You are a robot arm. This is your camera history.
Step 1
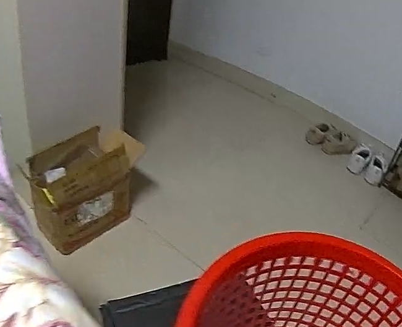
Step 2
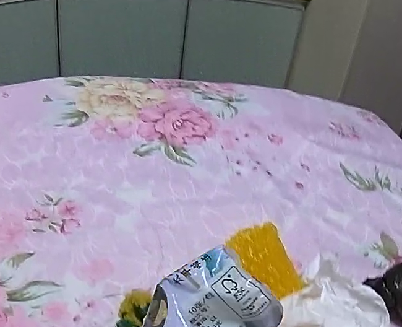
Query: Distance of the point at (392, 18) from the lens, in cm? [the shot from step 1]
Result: 148 centimetres.
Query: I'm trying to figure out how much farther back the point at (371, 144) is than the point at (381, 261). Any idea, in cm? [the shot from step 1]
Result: 149 centimetres.
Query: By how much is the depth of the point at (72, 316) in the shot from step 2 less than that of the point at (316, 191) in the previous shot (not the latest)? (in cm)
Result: 125 centimetres.
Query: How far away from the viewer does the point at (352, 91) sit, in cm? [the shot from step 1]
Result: 176 centimetres.
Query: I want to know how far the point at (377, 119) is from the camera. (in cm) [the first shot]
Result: 172 centimetres.
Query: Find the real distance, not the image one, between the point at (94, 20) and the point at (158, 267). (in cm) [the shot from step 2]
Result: 93 centimetres.
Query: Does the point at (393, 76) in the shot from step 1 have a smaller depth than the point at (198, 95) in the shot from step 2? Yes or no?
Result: No.
